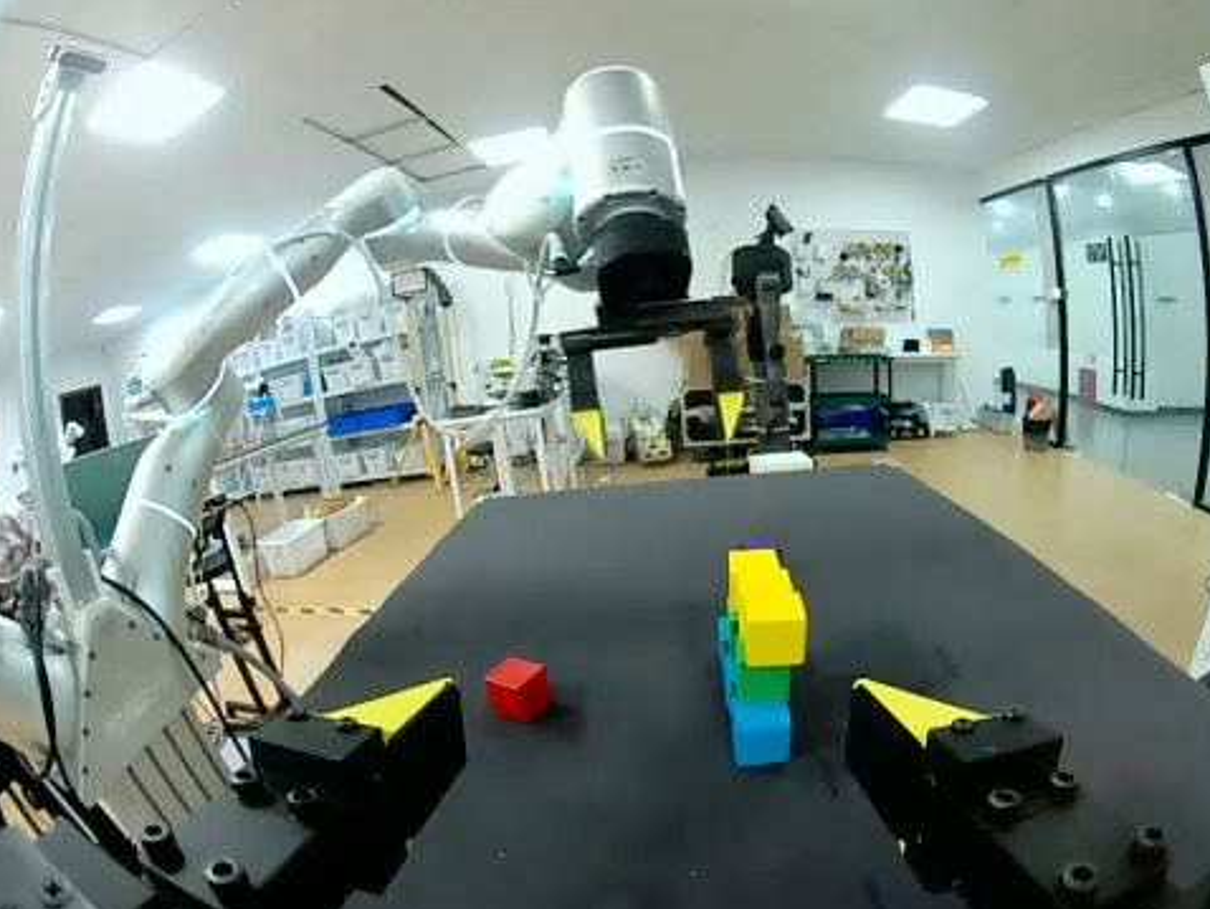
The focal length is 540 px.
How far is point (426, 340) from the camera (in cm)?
407.5
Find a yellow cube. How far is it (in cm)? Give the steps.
Pixel: (773, 626)
Edge pixels: (740, 625), (806, 625)
Span in the image = 806 − 740 = 66 px
Actual span ≈ 3.4 cm
Depth = focal length × actual span / span in the image = 540 × 3.4 / 66 = 27.8 cm
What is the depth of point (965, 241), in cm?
413.4
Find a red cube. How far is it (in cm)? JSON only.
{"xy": [520, 684], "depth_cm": 31.8}
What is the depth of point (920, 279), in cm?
425.5
